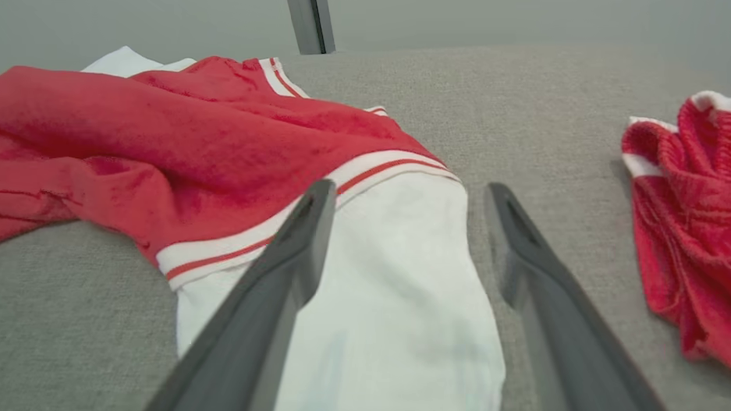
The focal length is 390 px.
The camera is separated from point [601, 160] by 0.210m.
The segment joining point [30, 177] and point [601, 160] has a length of 0.317m.
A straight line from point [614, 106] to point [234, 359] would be 0.286m long.
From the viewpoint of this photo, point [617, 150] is 0.215m away.
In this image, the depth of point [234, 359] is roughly 0.068m.
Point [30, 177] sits 0.220m from the camera.
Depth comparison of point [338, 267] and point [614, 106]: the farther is point [614, 106].
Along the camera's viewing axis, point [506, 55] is 0.338m out.
